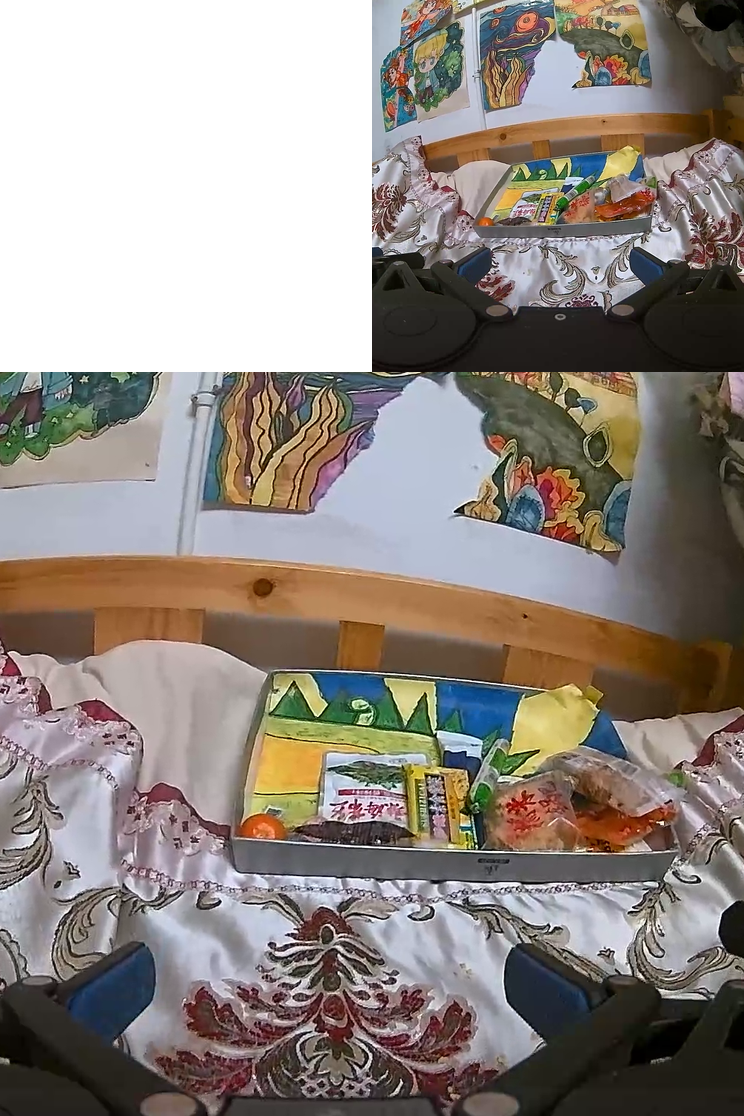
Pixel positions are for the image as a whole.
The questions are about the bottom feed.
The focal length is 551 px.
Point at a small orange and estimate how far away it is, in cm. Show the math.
Position in the image: (262, 827)
Edge pixels: (240, 826), (285, 826)
Size in the image = 285 - 240 = 45 px
Physical size ≈ 3.2 cm
Distance = focal length * physical size / size in the image = 551 * 3.2 / 45 = 39.2 cm
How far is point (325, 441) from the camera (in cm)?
50.1
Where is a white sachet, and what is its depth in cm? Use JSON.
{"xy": [364, 798], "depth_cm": 43.3}
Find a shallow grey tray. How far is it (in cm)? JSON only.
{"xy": [445, 868], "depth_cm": 37.6}
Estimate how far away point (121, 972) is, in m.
0.118
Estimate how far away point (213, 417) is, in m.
0.474
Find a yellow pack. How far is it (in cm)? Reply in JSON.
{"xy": [434, 805], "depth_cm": 41.6}
